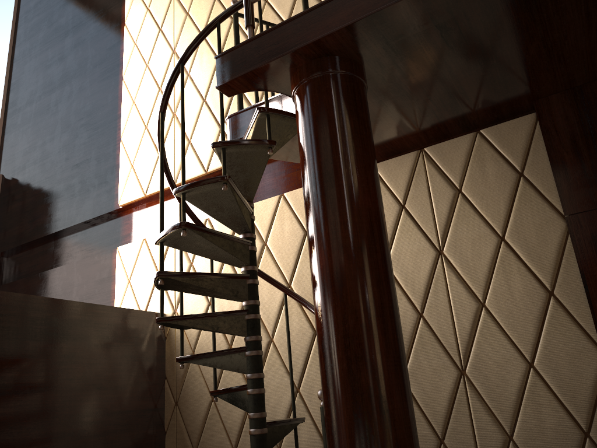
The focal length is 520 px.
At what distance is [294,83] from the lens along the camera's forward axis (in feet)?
7.12

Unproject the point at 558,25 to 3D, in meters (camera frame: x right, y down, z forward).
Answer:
(1.02, -0.78, 2.04)

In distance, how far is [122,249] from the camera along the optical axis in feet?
12.7

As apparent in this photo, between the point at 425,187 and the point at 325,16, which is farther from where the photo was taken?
the point at 425,187

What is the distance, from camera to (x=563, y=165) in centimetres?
240

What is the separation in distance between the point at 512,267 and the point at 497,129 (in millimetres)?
707

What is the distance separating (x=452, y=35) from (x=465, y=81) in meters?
0.35

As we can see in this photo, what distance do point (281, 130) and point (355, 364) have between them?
1.22m

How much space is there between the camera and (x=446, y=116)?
262 cm

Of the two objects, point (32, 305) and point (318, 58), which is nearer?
point (318, 58)

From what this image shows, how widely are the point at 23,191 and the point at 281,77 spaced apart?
3704mm

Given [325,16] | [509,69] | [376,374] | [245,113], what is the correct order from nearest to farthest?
[376,374]
[325,16]
[509,69]
[245,113]

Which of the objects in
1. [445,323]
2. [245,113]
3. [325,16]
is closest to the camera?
[325,16]

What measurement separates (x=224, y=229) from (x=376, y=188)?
1640 millimetres

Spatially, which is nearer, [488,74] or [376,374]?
[376,374]

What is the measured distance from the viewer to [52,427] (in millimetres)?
2632

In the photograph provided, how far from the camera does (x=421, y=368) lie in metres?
2.52

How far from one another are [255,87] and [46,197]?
126 inches

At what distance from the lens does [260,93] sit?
3.54 m

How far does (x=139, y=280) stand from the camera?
12.2 ft

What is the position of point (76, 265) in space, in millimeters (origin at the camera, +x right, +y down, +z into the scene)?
(-1799, 337, 4183)

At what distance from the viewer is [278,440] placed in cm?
238

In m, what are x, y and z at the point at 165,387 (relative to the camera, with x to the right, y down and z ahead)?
(-0.86, 1.05, 3.33)
